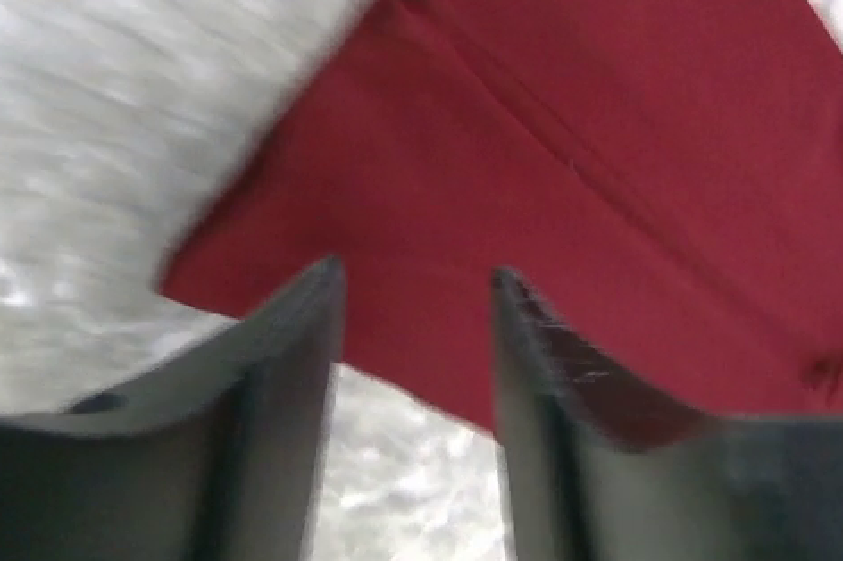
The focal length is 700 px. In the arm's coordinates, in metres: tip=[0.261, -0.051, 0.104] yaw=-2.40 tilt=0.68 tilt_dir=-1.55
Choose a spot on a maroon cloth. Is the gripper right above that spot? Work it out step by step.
Maroon cloth: at (597, 97)
Going straight down, the gripper lands at: (287, 151)
Gap right in the picture ≈ 0.120 m
Gap up in the picture ≈ 0.007 m
Picture right, in the arm's axes = (cos(yaw), sin(yaw)) = (cos(-2.40), sin(-2.40)) = (-0.737, -0.675)
Picture up, in the arm's axes = (-sin(yaw), cos(yaw)) = (0.675, -0.737)
Move = gap right · picture right + gap up · picture up = 0.120 · (-0.737, -0.675) + 0.007 · (0.675, -0.737) = (-0.084, -0.086) m
New position = tip + move = (0.261, -0.051) + (-0.084, -0.086) = (0.177, -0.137) m
Distance to move = √((-0.084)² + (-0.086)²) = 0.120 m
Lined up (within 0.02 m)? 0.120 ≥ 0.02, so no
